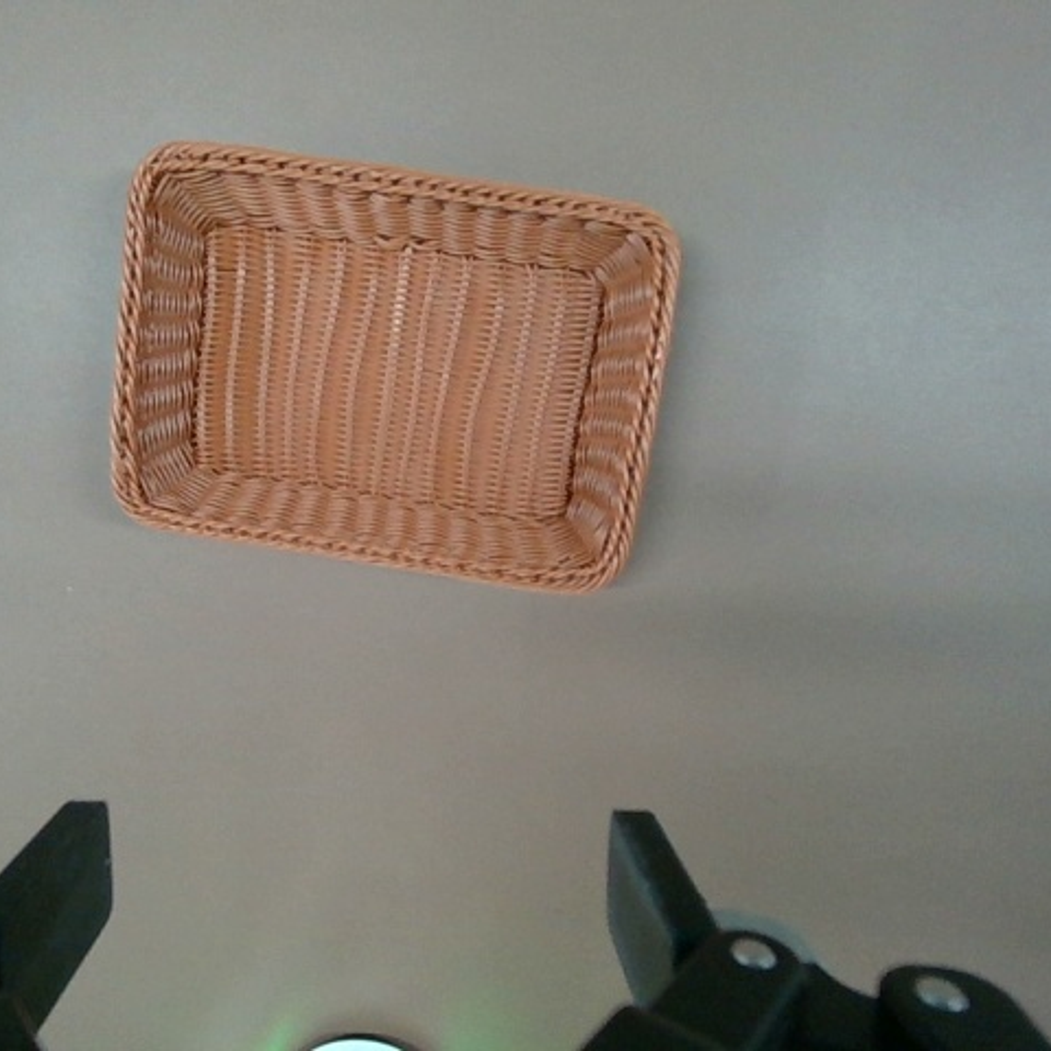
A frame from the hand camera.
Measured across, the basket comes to 0.245 m.
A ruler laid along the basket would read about 0.344 m.
